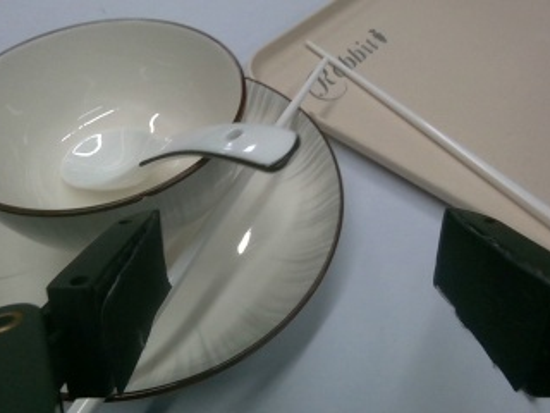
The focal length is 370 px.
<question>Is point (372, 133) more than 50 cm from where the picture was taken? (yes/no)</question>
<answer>No</answer>
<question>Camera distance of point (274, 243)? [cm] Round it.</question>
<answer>Roughly 18 cm</answer>
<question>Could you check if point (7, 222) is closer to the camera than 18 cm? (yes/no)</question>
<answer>Yes</answer>
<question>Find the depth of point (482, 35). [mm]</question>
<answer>Roughly 312 mm</answer>
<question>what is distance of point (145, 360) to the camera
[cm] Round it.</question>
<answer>Roughly 15 cm</answer>
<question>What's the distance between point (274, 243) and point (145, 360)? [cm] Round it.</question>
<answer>Roughly 8 cm</answer>
